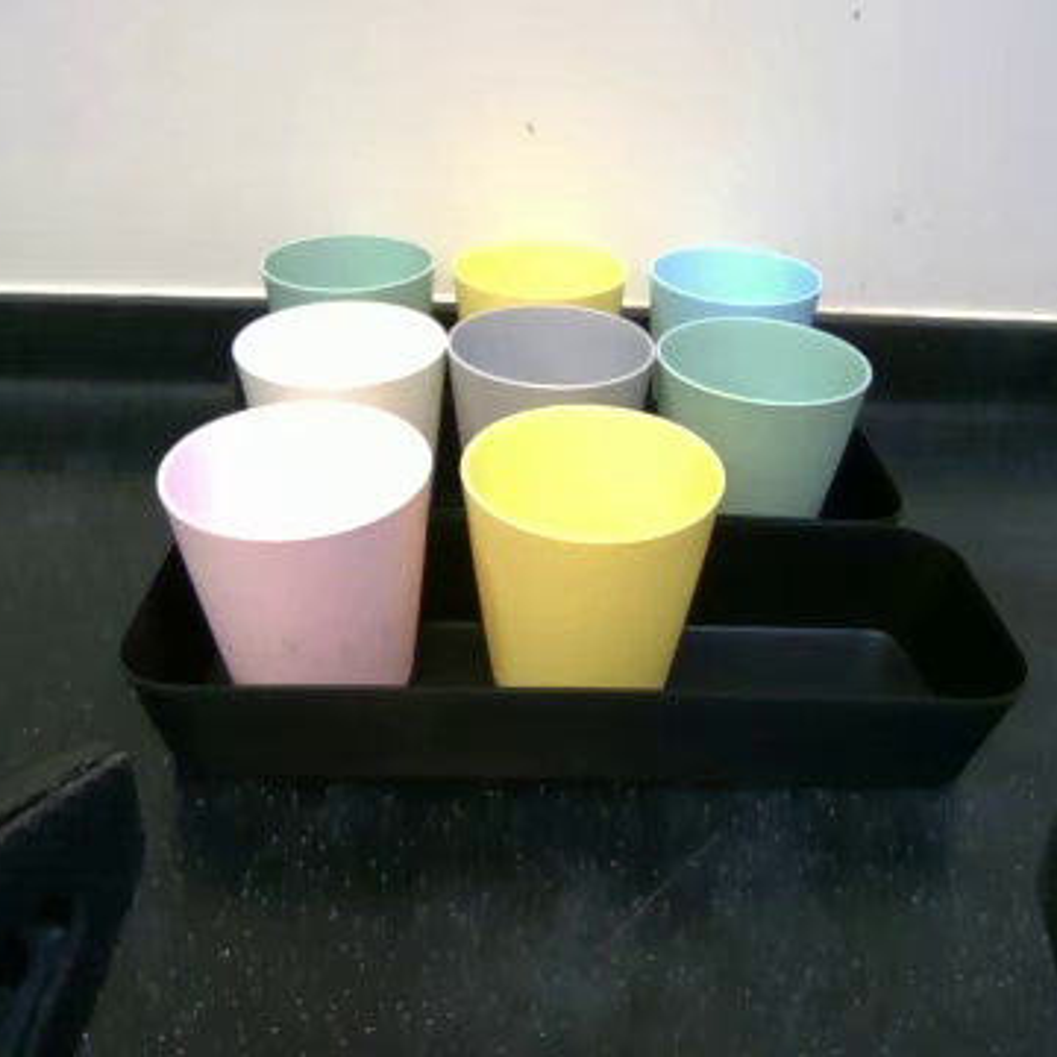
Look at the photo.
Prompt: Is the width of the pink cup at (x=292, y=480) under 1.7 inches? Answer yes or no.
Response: No

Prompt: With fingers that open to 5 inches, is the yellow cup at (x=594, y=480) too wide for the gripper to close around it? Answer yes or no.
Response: No

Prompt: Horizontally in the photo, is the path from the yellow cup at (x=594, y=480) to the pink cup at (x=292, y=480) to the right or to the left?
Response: Left

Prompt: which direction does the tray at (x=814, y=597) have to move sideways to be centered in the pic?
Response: Left

